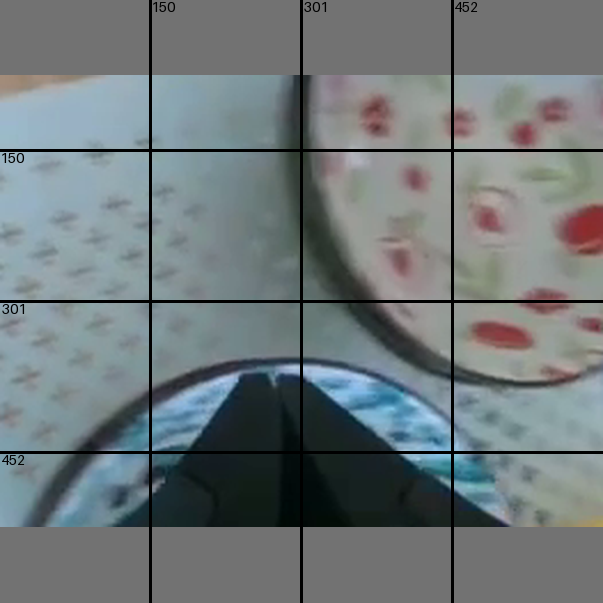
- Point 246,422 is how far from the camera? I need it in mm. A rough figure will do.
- 87 millimeters
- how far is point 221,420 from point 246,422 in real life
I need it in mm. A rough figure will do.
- 3 millimeters
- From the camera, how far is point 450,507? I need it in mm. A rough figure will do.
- 70 millimeters
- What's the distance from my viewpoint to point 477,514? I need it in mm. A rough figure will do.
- 69 millimeters
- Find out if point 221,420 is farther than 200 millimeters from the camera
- nope
